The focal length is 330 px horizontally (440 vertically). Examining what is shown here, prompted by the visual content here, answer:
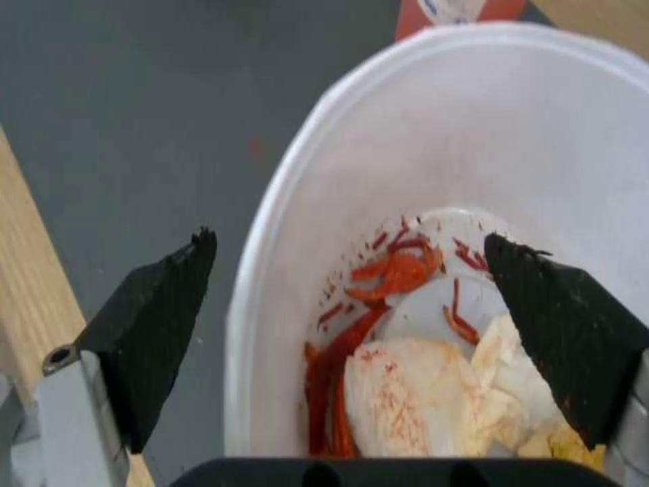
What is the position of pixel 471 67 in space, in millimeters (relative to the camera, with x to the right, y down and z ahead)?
(71, -63, 158)

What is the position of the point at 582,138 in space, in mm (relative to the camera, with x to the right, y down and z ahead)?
(132, -39, 167)

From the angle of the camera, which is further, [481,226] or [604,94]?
[481,226]

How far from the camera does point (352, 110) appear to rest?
0.462ft

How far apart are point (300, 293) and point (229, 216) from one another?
9.4 cm

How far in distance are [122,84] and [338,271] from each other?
0.214 m

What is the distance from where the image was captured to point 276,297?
146 mm

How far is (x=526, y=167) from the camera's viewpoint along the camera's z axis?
0.618ft

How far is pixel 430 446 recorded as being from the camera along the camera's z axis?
0.152 m

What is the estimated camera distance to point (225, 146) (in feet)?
0.836

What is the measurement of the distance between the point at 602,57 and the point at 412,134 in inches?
3.47

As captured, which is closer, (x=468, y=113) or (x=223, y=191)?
(x=468, y=113)

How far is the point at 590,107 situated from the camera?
160 millimetres

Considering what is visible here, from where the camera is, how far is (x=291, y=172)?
133 mm

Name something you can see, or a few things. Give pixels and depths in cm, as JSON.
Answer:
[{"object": "white bowl", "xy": [473, 134], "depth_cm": 18.4}]

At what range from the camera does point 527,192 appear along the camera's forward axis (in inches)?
7.69

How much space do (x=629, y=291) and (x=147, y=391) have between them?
0.224m

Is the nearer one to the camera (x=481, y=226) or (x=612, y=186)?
(x=612, y=186)
